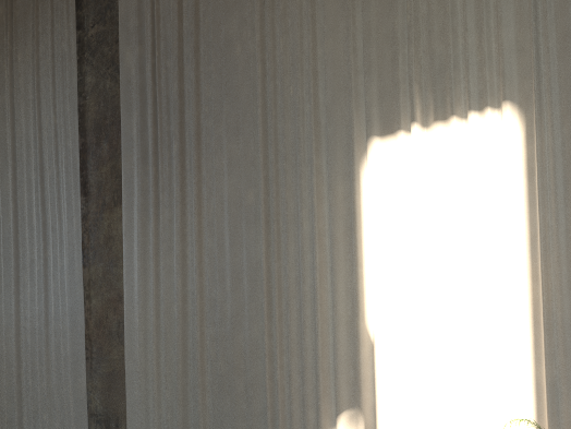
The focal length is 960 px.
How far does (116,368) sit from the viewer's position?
516 inches

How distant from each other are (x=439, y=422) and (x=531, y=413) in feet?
3.39

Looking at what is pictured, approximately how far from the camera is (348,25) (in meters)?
10.9

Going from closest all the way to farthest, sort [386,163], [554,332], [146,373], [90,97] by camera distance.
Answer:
[554,332], [386,163], [146,373], [90,97]

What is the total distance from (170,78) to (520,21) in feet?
16.4

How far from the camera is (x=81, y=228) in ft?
45.2

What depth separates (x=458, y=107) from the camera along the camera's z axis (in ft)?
32.2

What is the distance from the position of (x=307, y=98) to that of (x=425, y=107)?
5.30ft

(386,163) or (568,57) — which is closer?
(568,57)

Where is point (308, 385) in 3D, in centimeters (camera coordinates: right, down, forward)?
(26, 189, 1053)

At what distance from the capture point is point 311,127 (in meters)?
11.0

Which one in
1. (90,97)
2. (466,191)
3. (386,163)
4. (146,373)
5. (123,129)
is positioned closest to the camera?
(466,191)

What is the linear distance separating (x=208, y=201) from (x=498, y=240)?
4.11 metres

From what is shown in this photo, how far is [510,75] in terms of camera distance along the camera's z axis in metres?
9.44

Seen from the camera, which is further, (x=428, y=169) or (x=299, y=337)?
(x=299, y=337)

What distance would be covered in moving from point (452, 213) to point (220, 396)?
3767 mm

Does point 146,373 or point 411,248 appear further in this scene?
point 146,373

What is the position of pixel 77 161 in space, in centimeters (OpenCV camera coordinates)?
(-293, -72, 1400)

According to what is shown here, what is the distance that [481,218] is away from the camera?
9404 mm

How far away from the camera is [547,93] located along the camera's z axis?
30.1 feet

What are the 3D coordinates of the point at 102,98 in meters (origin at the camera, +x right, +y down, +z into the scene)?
(-2.55, -1.57, 14.00)

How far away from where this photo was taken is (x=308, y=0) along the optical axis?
11.3 m

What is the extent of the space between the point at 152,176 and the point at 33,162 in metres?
2.78
